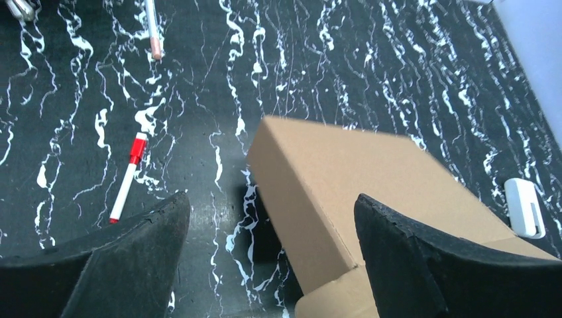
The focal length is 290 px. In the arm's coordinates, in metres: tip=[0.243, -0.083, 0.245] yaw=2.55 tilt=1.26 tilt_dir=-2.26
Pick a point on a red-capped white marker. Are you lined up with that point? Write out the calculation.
Red-capped white marker: pixel (139, 145)
Going straight down, the gripper lands at: (216, 239)
Error right in the picture ≈ -0.104 m
Error up in the picture ≈ 0.108 m
Picture right, in the arm's axes = (cos(yaw), sin(yaw)) = (cos(2.55), sin(2.55)) = (-0.830, 0.558)
Picture up, in the arm's axes = (-sin(yaw), cos(yaw)) = (-0.558, -0.830)
Move = error right × picture right + error up × picture up = -0.104 × (-0.830, 0.558) + 0.108 × (-0.558, -0.830) = (0.026, -0.148) m
Target = tip + move = (0.243, -0.083) + (0.026, -0.148) = (0.269, -0.231) m
Distance to move = √(0.026² + (-0.148)²) = 0.150 m
Lined up (within 0.02 m)? 0.150 ≥ 0.02, so no
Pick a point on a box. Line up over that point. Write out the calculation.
Box: pixel (317, 162)
Going straight down, the gripper lands at: (216, 239)
Error right in the picture ≈ 0.072 m
Error up in the picture ≈ 0.059 m
Picture right, in the arm's axes = (cos(yaw), sin(yaw)) = (cos(2.55), sin(2.55)) = (-0.830, 0.558)
Picture up, in the arm's axes = (-sin(yaw), cos(yaw)) = (-0.558, -0.830)
Move = error right × picture right + error up × picture up = 0.072 × (-0.830, 0.558) + 0.059 × (-0.558, -0.830) = (-0.093, -0.009) m
Target = tip + move = (0.243, -0.083) + (-0.093, -0.009) = (0.150, -0.092) m
Distance to move = √((-0.093)² + (-0.009)²) = 0.093 m
Lined up before moving (within 0.02 m)? 0.093 ≥ 0.02, so no
